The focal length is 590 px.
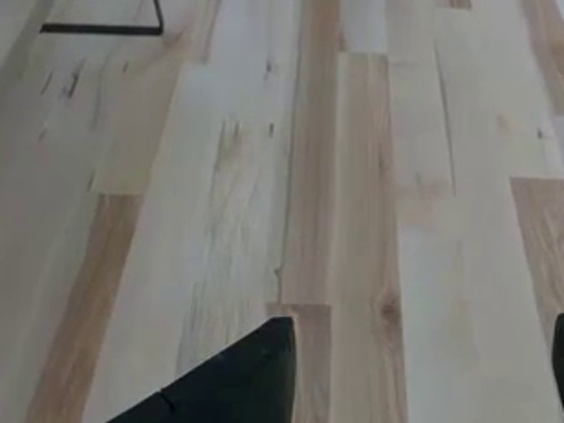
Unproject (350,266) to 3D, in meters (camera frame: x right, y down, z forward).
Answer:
(0.045, 0.036, 0.382)

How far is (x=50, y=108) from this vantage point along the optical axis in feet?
1.60

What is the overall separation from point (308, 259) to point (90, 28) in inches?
12.25

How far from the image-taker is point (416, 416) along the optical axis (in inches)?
12.47

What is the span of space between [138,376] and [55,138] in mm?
209

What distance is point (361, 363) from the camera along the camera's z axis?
0.34 m

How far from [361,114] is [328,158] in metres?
0.06

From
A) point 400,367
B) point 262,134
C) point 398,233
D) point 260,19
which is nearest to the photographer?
point 400,367

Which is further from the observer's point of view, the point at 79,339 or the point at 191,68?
the point at 191,68

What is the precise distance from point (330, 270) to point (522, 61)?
0.945 ft

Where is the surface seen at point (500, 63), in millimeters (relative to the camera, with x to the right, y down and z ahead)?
(196, -133, 515)

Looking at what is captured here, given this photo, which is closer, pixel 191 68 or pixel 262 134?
pixel 262 134

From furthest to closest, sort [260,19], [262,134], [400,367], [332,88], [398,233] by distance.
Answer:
[260,19] > [332,88] > [262,134] > [398,233] > [400,367]

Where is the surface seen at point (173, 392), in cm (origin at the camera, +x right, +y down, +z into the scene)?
(-1.3, 2.3, 7.6)

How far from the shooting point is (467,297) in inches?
14.31

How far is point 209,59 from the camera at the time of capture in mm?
524

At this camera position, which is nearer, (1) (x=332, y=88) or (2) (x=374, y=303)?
(2) (x=374, y=303)

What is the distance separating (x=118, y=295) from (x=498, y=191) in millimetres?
269

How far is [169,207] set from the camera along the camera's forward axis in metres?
0.42

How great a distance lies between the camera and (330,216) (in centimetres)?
41.0

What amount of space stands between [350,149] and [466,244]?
4.60 inches

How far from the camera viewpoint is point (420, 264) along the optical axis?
14.99 inches

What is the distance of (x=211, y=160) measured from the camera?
447 mm
